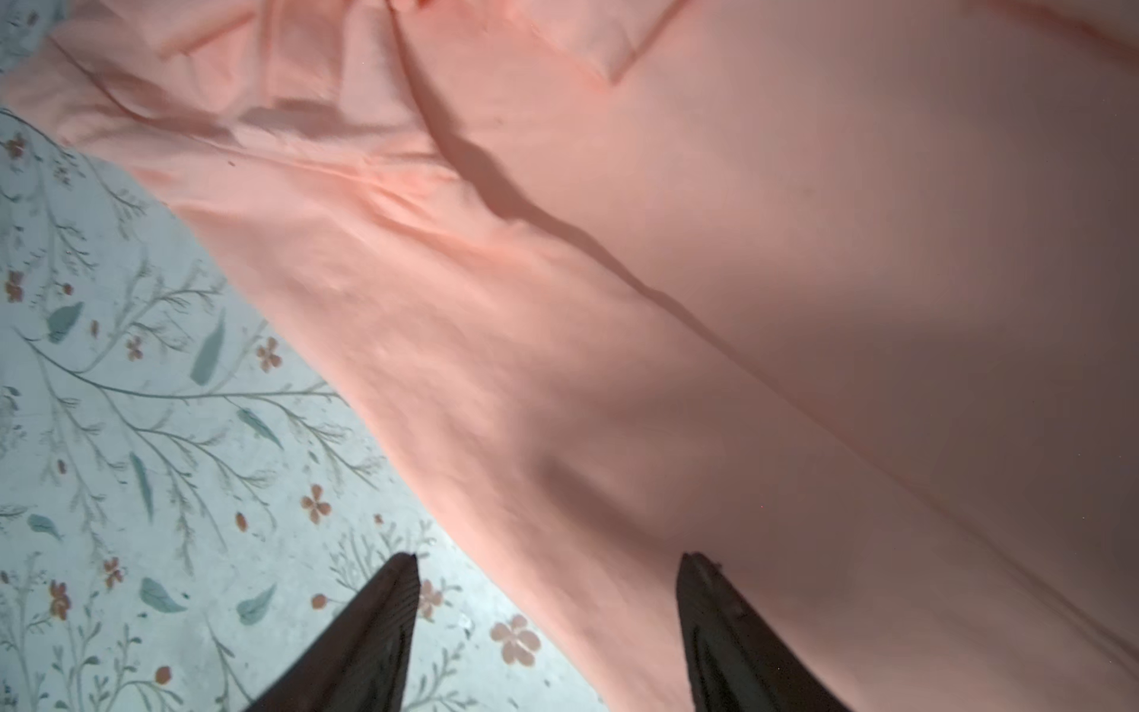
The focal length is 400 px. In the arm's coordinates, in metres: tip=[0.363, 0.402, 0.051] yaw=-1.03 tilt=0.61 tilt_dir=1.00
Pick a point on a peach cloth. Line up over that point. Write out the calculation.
Peach cloth: at (785, 349)
Spot straight below the gripper: (578, 524)
Error right in the image ≈ 0.061 m
Error up in the image ≈ 0.051 m
Image right, in the arm's axes = (cos(yaw), sin(yaw)) = (cos(-1.03), sin(-1.03)) = (0.515, -0.857)
Image up, in the arm's axes = (-sin(yaw), cos(yaw)) = (0.857, 0.515)
Move = error right × image right + error up × image up = 0.061 × (0.515, -0.857) + 0.051 × (0.857, 0.515) = (0.075, -0.026) m
New position = tip + move = (0.363, 0.402) + (0.075, -0.026) = (0.438, 0.376) m
Length of the move = √(0.075² + (-0.026)²) = 0.079 m
Lined up before moving (within 0.02 m)? 0.079 ≥ 0.02, so no
